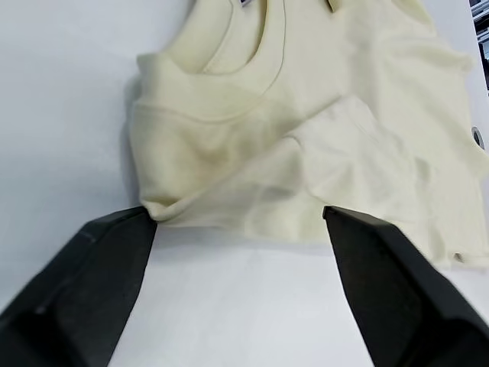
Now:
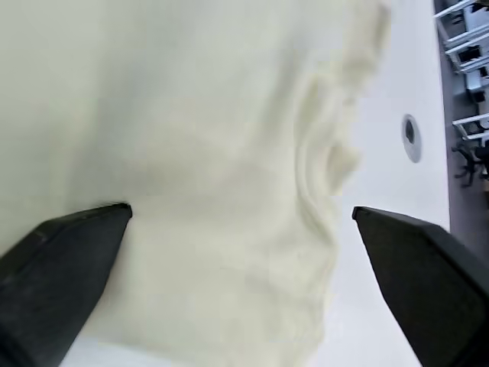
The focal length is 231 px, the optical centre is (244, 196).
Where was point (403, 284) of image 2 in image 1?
on the gripper
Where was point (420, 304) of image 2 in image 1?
on the gripper
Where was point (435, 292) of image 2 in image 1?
on the gripper
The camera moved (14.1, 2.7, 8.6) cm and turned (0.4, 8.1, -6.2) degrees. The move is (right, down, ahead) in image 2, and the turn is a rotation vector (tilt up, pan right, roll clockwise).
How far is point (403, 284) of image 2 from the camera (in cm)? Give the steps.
Same point in image 1: it moves with the camera, so can't triangulate
Depth ≈ 6.9 cm
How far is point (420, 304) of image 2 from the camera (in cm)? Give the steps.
Same point in image 1: it moves with the camera, so can't triangulate
Depth ≈ 6.2 cm
